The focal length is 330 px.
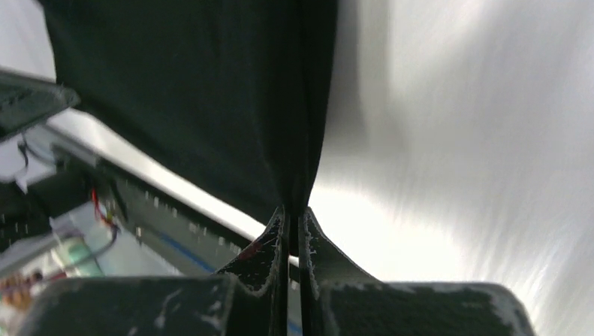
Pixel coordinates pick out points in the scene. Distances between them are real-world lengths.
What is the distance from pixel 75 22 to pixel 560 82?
313 mm

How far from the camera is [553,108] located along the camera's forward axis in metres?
0.097

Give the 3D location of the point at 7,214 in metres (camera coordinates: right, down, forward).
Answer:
(-0.339, 0.055, 0.386)

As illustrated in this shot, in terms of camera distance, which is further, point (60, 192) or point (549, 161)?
point (60, 192)

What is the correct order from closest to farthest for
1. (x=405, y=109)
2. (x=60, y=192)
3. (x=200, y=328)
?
(x=200, y=328), (x=405, y=109), (x=60, y=192)

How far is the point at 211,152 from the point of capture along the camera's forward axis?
0.746 ft

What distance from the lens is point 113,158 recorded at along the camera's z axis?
0.387m

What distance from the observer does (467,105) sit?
0.368 ft

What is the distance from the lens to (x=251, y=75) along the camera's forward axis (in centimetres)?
15.9

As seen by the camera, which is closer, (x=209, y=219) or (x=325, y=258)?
(x=325, y=258)

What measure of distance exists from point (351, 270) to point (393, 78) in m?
0.079

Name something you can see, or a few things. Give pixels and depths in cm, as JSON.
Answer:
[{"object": "black cloth", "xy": [204, 82], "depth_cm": 19.5}]

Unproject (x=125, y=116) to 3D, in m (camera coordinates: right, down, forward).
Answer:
(-0.145, -0.043, 0.276)

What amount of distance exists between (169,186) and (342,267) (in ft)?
0.914

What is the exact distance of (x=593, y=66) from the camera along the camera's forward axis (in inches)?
3.42

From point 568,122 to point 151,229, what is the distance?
1.383 ft

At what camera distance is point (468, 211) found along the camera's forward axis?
131mm

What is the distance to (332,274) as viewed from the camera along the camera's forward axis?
0.243 feet
